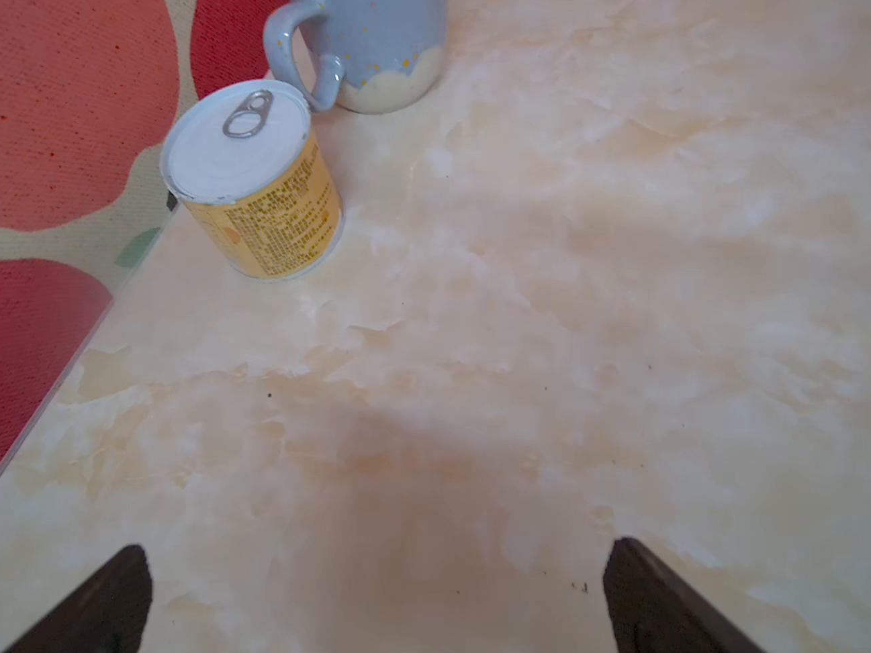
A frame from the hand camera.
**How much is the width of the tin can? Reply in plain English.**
Somewhere near 66 mm.

